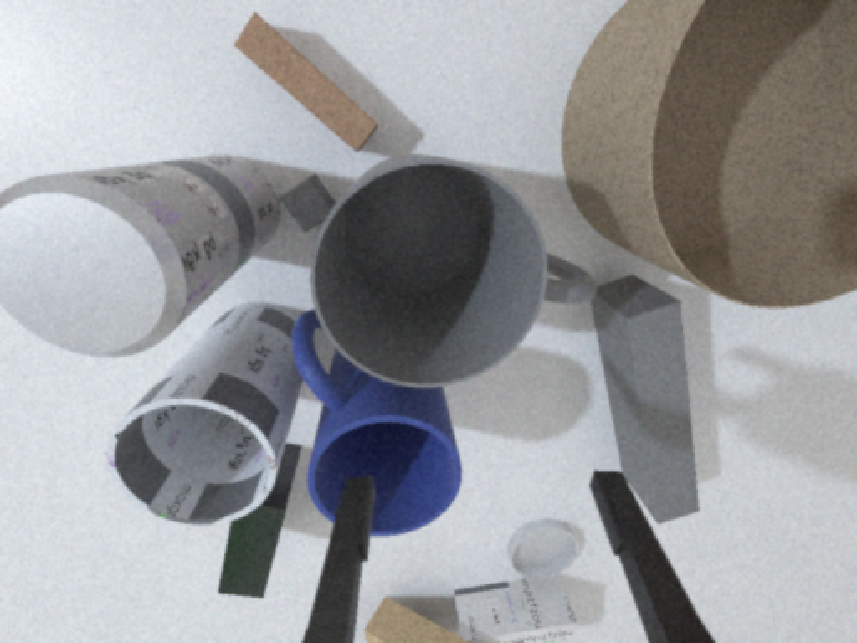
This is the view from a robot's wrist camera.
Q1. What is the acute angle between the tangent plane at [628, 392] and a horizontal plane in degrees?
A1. 90°.

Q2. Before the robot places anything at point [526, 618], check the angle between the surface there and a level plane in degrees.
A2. 90°.

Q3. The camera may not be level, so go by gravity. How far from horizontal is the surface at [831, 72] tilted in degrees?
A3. 86°.

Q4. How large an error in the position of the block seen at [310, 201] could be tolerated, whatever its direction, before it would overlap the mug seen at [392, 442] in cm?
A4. 4cm.

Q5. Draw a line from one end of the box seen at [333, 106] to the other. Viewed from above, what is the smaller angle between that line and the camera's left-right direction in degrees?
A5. 41°.

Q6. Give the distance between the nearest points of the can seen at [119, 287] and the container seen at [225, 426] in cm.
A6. 3cm.

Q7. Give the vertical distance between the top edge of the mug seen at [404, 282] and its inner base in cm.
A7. 10cm.

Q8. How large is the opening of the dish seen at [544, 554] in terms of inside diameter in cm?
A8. 5cm.

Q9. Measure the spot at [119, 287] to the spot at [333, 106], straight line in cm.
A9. 13cm.

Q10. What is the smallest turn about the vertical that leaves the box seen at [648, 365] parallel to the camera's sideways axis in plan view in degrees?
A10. 72°.

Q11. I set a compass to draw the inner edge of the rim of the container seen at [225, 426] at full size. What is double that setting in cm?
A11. 6cm.

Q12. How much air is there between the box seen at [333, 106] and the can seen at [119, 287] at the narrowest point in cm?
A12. 4cm.

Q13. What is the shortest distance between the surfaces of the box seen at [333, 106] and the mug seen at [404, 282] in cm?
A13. 1cm.

